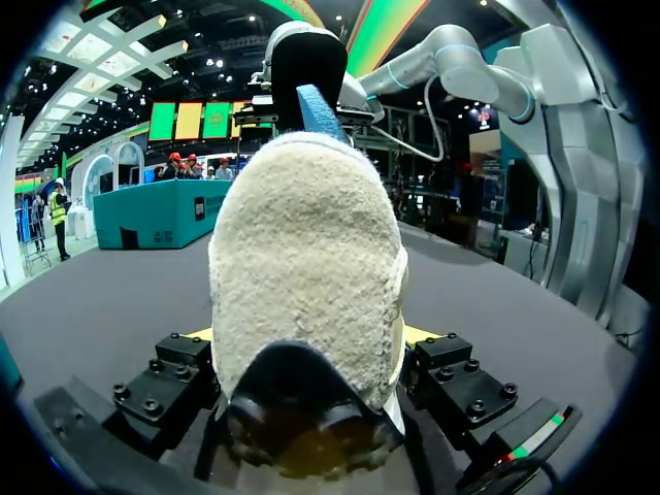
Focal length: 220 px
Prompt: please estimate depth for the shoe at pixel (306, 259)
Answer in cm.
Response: Approximately 5.7 centimetres.

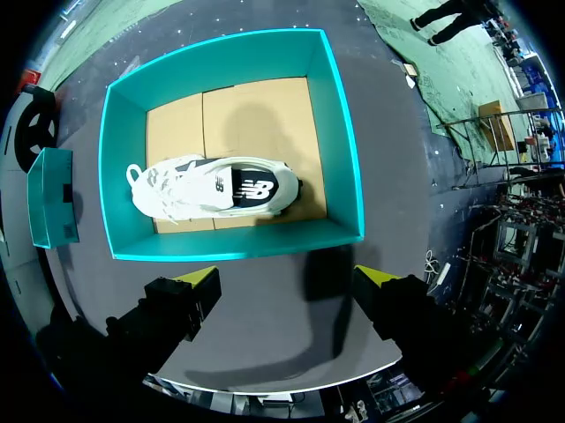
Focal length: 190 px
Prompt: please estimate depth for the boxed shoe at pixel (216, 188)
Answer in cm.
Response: Approximately 23.4 centimetres.

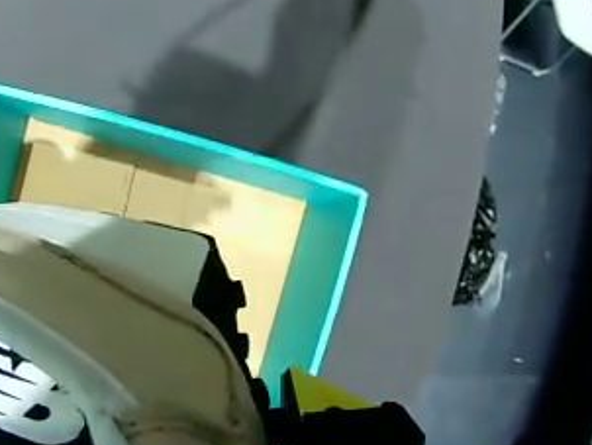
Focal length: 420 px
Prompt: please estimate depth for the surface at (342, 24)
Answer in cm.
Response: Approximately 52.1 centimetres.

